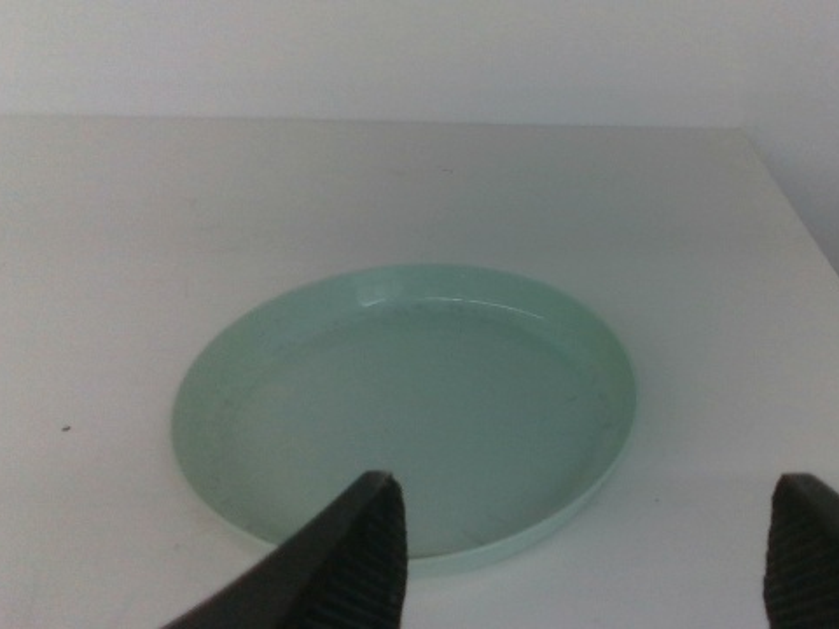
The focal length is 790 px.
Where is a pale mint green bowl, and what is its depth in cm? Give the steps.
Pixel: (432, 373)
Opposite edges: (195, 364), (618, 458)
Apparent span = √((618 − 195)² + (458 − 364)²) = 433 px
Actual span ≈ 18.4 cm
Distance = focal length × actual span ÷ apparent span = 790 × 18.4 ÷ 433 = 33.6 cm
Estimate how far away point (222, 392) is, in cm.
34.1
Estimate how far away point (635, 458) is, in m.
0.319
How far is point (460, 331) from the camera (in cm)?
38.8
